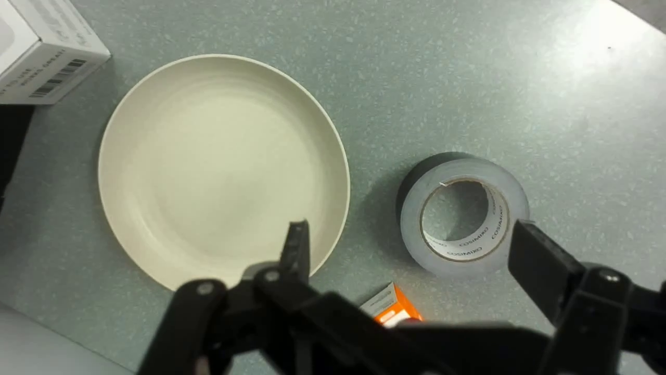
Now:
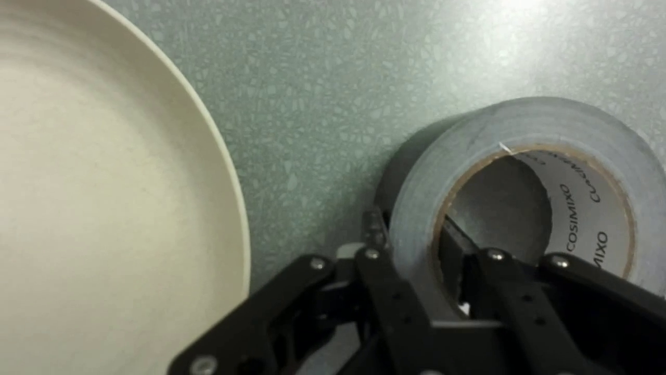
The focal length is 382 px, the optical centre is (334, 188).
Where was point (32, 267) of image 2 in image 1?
[245, 195]
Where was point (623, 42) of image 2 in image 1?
[560, 171]
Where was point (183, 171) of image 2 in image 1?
[322, 173]
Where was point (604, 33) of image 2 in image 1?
[551, 163]
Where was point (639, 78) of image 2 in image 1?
[562, 191]
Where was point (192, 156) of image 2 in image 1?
[329, 169]
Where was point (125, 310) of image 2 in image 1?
[278, 226]
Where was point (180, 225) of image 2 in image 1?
[313, 196]
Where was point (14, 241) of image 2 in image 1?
[241, 182]
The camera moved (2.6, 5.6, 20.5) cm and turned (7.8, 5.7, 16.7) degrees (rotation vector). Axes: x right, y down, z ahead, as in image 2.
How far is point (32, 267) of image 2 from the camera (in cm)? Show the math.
In image 1: (245, 195)
Lens distortion: small
Without the rotation = (245, 195) rotated by (-7.8, -5.7, -16.7) degrees = (216, 280)
Disparity in x = 216 - 32 = 184 px
Pixels from centre = 216 - 334 = -118 px
Depth = (focal length × move right - pixels from centre × move ahead) / disparity = (382 × 2.6 - (-118) × 20.5) / 184 = (993.2 - (-2419)) / 184 = 3412.2 / 184 = 18.5 cm
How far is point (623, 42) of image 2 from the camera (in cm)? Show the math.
In image 1: (560, 171)
Lens distortion: small
Without the rotation = (560, 171) rotated by (-7.8, -5.7, -16.7) degrees = (504, 167)
Disparity in y = 167 - 42 = 125 px
Pixels from centre = 167 - 188 = -21 px
Depth = (focal length × move down - pixels from centre × move ahead) / disparity = (382 × 5.6 - (-21) × 20.5) / 125 = (2139.2 - (-430.5)) / 125 = 2569.7 / 125 = 20.6 cm
